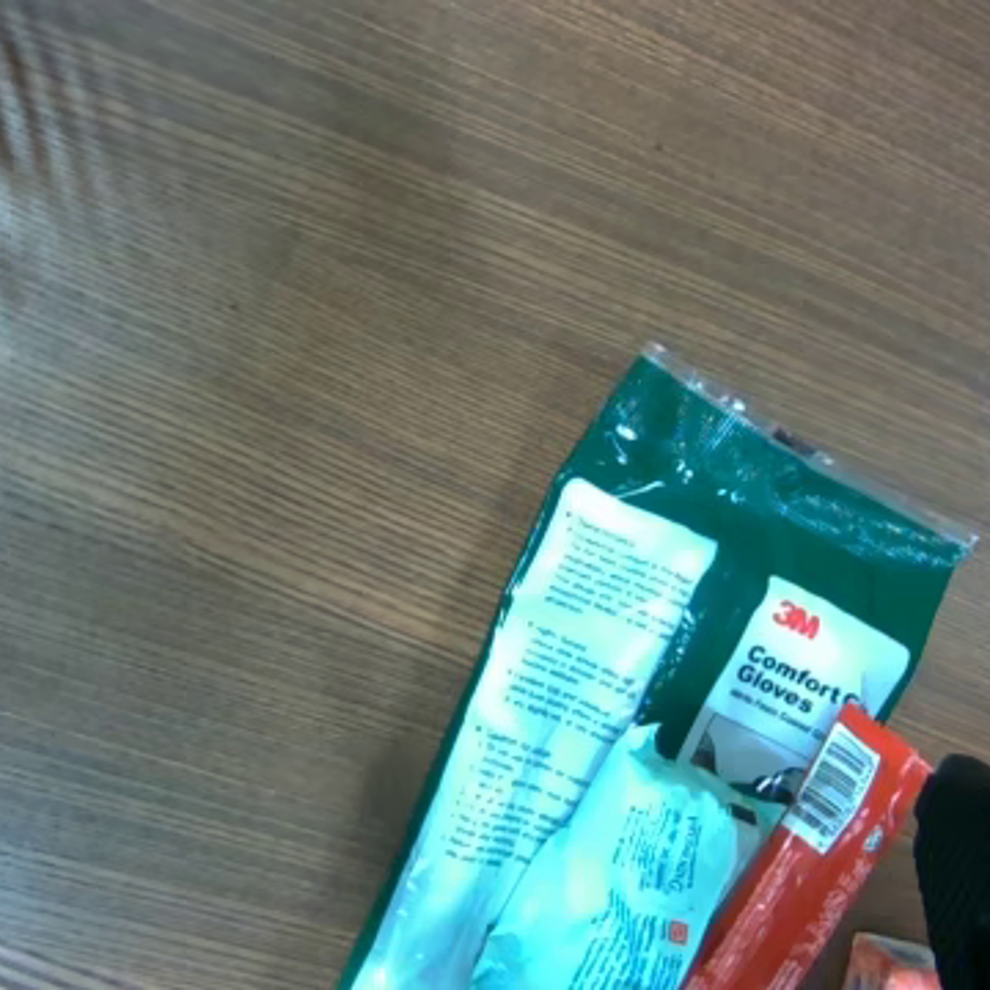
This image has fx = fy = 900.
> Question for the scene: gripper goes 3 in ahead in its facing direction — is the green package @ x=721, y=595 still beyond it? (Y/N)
Y
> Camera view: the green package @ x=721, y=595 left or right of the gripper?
Right
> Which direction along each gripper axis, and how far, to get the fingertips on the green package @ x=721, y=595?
Right by 3.2 in, down by 2.9 in, forward by 6.3 in
